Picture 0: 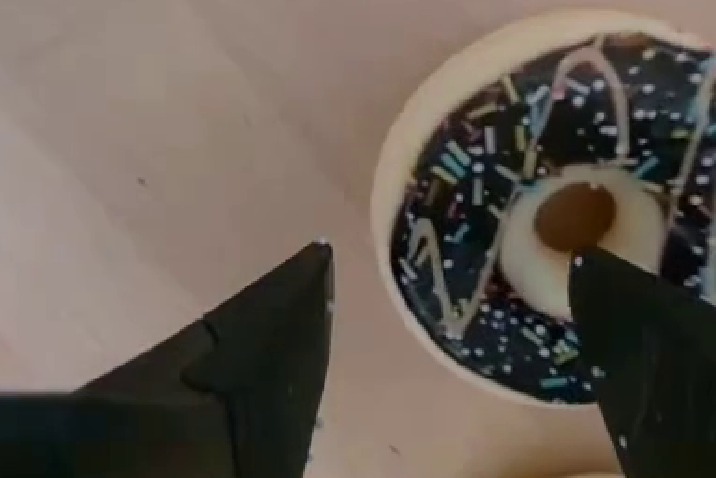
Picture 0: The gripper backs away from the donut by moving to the left.
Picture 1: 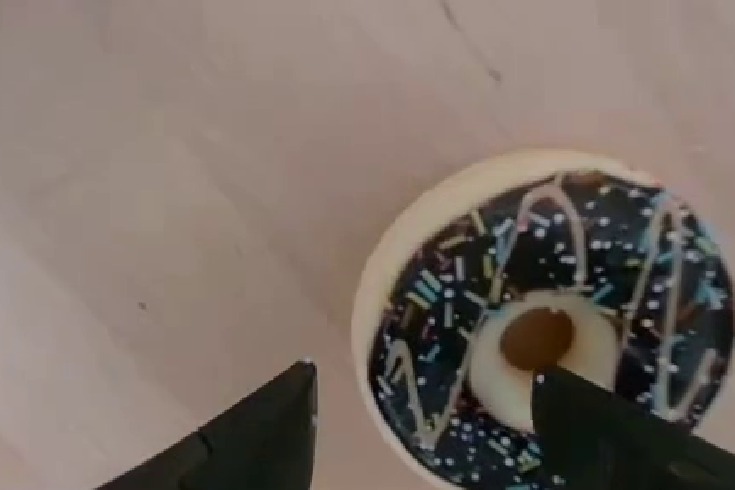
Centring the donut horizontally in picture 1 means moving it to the left.
